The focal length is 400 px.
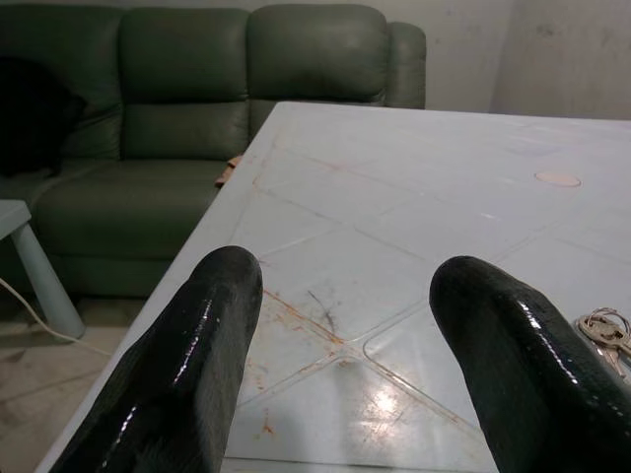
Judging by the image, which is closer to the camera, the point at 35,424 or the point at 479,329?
the point at 479,329

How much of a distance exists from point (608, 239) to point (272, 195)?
31.0 centimetres

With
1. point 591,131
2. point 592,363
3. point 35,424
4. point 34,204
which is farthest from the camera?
point 34,204

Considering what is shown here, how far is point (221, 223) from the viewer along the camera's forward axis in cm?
35.6

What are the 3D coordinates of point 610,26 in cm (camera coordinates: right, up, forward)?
(74.6, 53.5, 102.0)

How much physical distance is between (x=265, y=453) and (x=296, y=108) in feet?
2.44

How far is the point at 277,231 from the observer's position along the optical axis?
345 millimetres

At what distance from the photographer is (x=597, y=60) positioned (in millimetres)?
1062

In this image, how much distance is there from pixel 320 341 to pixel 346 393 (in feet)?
0.12

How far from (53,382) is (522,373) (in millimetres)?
1260

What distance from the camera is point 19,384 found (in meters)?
1.03

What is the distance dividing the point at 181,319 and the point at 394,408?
15.4 centimetres

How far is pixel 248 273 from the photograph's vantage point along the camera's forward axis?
3.65 inches

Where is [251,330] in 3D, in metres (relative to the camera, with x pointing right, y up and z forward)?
(-0.016, -0.023, 0.097)

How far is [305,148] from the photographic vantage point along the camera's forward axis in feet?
1.84

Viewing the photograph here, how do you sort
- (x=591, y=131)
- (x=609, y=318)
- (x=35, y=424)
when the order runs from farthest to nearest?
1. (x=35, y=424)
2. (x=591, y=131)
3. (x=609, y=318)

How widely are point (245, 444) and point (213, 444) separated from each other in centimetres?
12.0

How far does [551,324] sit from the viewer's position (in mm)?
68

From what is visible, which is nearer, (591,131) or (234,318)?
(234,318)

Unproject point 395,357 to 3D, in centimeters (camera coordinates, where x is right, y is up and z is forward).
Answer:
(4.3, -6.8, 22.1)

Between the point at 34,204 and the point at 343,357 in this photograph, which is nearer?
the point at 343,357

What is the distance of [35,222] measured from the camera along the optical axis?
107.6cm

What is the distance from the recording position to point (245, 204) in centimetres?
39.3
